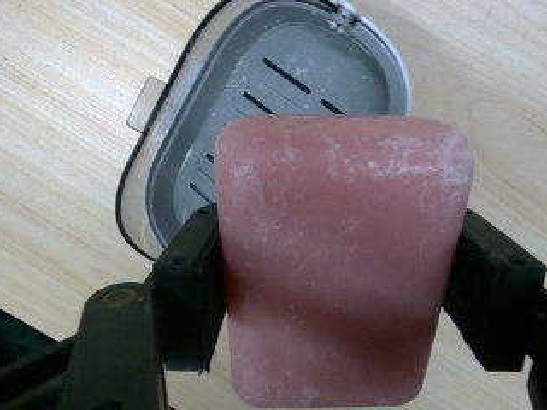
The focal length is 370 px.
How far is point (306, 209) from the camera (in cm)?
7.3
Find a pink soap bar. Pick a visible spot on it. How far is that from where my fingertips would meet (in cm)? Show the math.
Where the fingertips would meet: pixel (327, 226), depth ≈ 11.2 cm
Pink soap bar: pixel (342, 187), depth ≈ 7.2 cm
Forward = object depth - fingertip depth = 7.2 - 11.2 = -4.0 cm
Right of the fingertips ≈ 0.0 cm
Down from the fingertips ≈ -1.0 cm
Straight-line distance = √(forward² + right² + down²) = √((-4.0)² + 0.0² + (-1.0)²) = 4.1 cm
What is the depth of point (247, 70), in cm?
16.0
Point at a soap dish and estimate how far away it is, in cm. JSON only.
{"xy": [294, 57], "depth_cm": 15.3}
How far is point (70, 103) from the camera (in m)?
0.200
